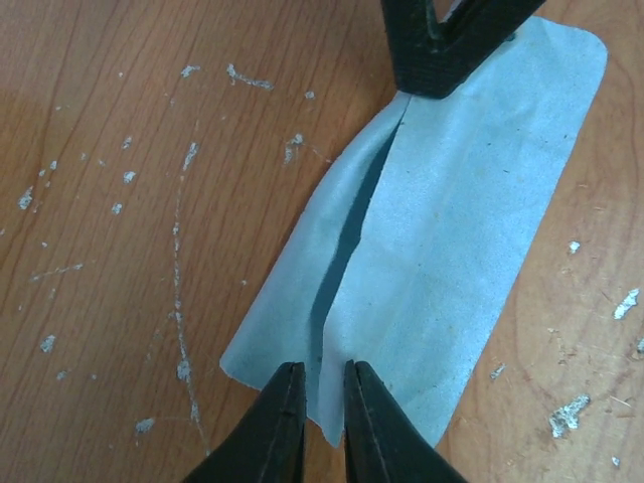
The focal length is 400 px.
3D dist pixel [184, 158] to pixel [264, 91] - 3.7 centimetres
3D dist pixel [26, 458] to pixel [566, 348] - 17.0 centimetres
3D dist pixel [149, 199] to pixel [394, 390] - 10.3 centimetres
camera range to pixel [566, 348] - 10.7 centimetres
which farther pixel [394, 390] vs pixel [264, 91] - pixel [264, 91]
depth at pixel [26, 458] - 12.8 centimetres
